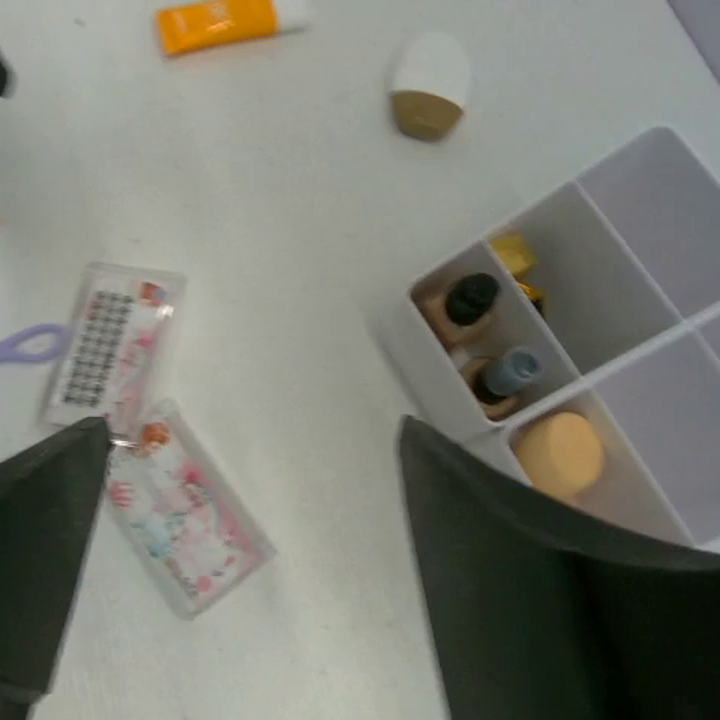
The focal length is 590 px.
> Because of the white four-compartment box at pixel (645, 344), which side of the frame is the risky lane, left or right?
right
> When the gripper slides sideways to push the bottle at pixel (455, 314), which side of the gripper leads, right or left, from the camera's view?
right
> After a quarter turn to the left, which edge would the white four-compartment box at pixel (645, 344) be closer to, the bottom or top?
top
